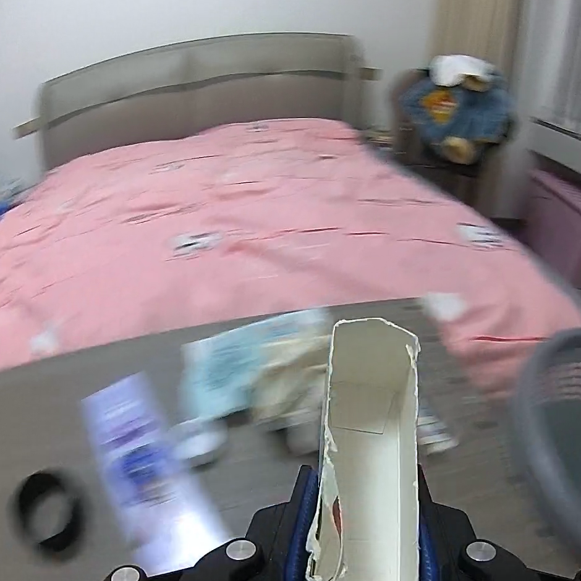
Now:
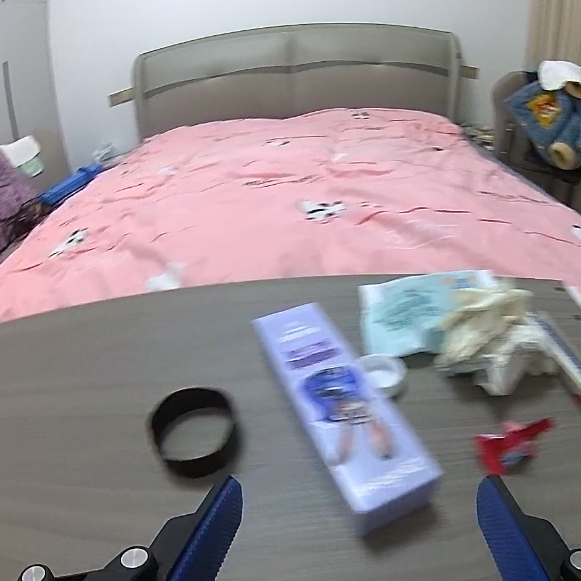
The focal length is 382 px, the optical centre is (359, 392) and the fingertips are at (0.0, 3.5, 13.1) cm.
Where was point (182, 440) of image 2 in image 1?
[44, 518]
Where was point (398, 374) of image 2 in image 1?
[215, 439]
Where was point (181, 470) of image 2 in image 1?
[42, 548]
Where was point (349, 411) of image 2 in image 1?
[152, 490]
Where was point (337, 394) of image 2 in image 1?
[141, 474]
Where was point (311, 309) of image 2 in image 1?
[138, 379]
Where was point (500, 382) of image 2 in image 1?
[308, 439]
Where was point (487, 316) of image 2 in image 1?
[296, 368]
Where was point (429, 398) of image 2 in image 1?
[246, 459]
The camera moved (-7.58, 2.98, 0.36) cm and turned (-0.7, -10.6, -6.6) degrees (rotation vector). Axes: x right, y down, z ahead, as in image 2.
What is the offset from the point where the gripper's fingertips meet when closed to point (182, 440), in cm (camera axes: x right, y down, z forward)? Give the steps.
In image 1: (44, 518)
Lens distortion: too large to triangulate
Depth: about 21.6 cm
Right of the camera: about -10.9 cm
Down from the camera: about 2.9 cm
Offset = (right, down, depth) - fingertips = (-10.9, 2.9, 21.6) - (0.0, 3.5, 13.1) = (-10.9, -0.6, 8.5) cm
Between the fingers? no
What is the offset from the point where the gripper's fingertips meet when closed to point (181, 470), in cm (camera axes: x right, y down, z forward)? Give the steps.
In image 1: (42, 548)
Lens distortion: too large to triangulate
Depth: about 19.5 cm
Right of the camera: about -10.0 cm
Down from the camera: about 4.4 cm
Offset = (right, down, depth) - fingertips = (-10.0, 4.4, 19.5) - (0.0, 3.5, 13.1) = (-10.0, 0.9, 6.4) cm
Between the fingers? no
